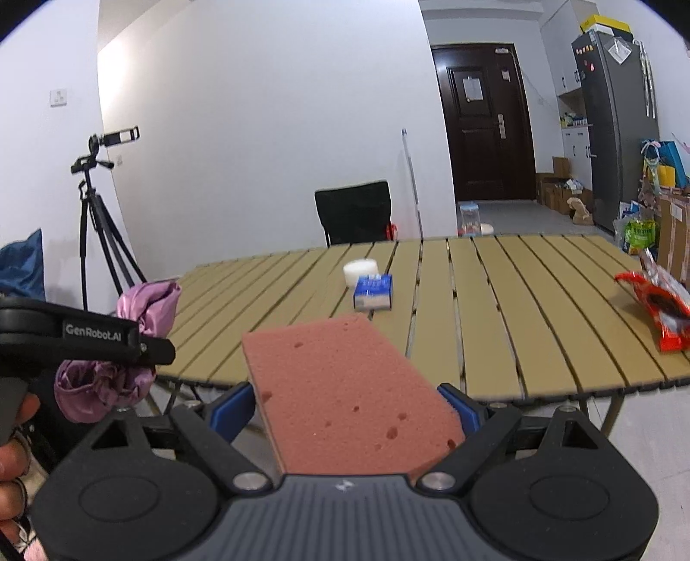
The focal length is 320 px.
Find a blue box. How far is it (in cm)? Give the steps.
Position in the image: (372, 291)
Endpoints: (353, 293), (392, 291)
Size in the image = √((392 − 353)² + (293 − 291)²) = 39 px
Actual size ≈ 5.5 cm
Distance from the camera = focal length × actual size / size in the image = 320 × 5.5 / 39 = 45.1 cm
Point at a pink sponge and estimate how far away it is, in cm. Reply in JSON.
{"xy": [343, 406], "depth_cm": 11.1}
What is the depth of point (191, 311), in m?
0.613
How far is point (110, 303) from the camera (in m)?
1.054
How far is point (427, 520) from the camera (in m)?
0.045
